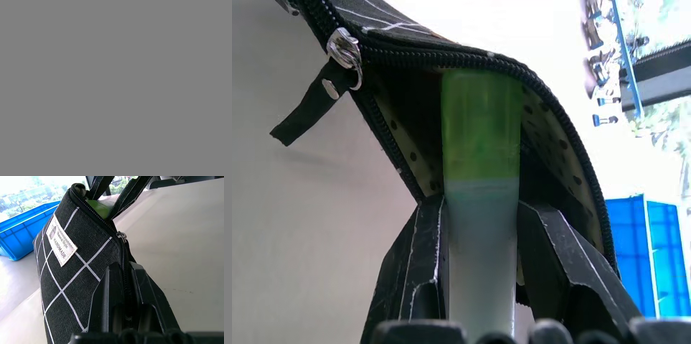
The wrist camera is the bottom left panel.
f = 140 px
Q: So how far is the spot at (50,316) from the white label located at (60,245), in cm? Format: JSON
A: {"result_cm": 8}
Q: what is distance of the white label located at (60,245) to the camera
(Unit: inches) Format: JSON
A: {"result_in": 6}
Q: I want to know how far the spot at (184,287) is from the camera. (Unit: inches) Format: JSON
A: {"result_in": 6}
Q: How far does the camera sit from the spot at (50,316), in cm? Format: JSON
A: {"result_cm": 14}
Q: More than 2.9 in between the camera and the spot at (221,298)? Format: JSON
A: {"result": true}
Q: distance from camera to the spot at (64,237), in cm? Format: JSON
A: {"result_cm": 14}
